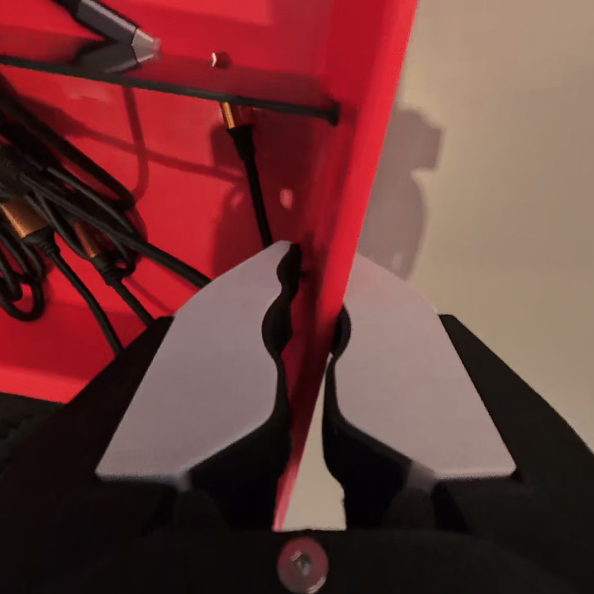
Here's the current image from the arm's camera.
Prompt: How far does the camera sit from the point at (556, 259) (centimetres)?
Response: 19.4

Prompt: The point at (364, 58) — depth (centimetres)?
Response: 8.8

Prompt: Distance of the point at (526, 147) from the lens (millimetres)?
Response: 169

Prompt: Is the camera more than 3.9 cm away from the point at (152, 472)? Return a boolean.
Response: true

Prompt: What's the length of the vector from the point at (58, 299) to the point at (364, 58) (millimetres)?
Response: 199

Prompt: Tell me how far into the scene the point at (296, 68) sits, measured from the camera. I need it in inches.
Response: 6.1

